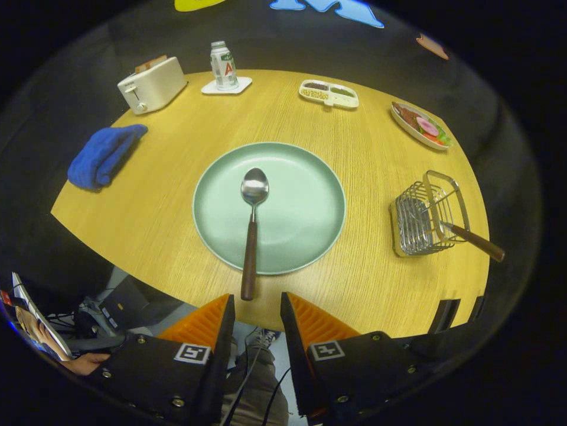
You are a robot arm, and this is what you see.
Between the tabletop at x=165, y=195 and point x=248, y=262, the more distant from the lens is the tabletop at x=165, y=195.
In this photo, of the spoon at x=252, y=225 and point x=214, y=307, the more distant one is the spoon at x=252, y=225.
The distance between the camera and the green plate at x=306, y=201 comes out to 274 mm.
